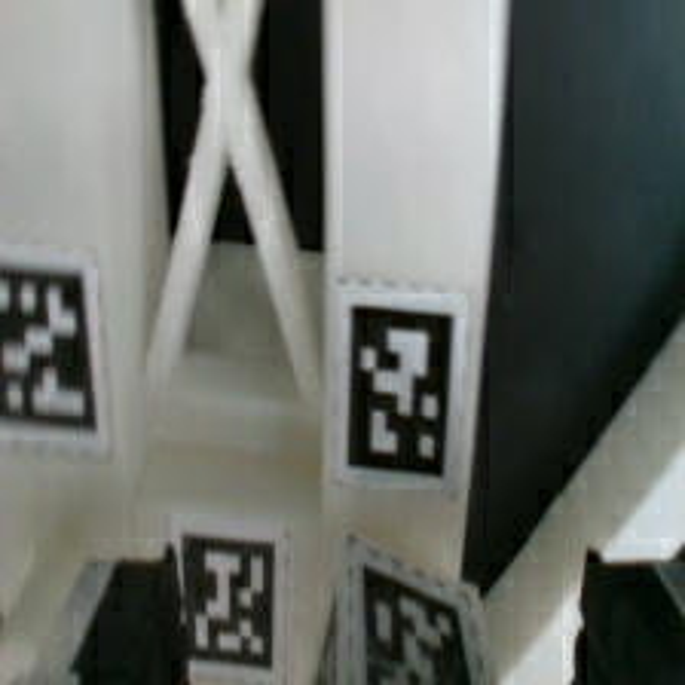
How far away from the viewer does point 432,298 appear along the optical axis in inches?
3.64

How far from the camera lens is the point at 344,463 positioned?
100 mm

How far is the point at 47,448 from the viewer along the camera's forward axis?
0.10m

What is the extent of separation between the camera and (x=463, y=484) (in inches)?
3.98

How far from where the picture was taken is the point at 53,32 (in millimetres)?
82

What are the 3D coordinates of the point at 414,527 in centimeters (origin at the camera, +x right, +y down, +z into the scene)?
(1.4, 2.3, 10.3)

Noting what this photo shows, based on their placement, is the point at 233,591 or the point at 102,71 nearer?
the point at 102,71

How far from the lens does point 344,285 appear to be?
0.09m

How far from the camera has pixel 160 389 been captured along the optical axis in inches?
4.12

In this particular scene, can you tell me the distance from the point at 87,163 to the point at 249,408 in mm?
41

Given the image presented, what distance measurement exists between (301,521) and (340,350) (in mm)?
24

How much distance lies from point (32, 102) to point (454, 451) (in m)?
0.09

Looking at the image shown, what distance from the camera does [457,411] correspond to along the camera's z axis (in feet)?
0.32

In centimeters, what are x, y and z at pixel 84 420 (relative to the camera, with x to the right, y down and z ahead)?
(-5.3, 0.9, 9.8)

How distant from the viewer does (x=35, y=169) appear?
0.09 meters

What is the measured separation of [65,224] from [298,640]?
0.224 ft

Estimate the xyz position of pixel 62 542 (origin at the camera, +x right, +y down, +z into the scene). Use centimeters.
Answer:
(-5.9, 2.4, 10.1)

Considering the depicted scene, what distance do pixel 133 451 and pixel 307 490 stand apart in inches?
1.45
